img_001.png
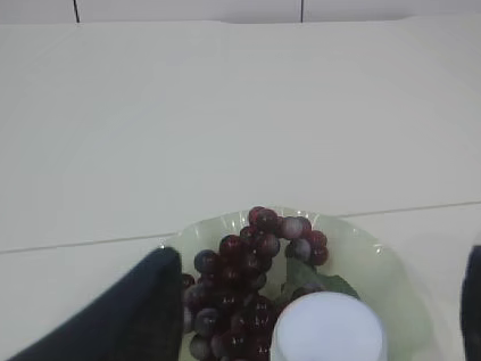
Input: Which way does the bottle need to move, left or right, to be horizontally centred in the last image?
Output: Left
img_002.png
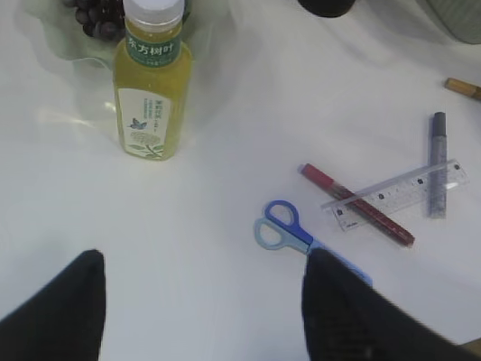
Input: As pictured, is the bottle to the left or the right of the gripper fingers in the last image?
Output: Left
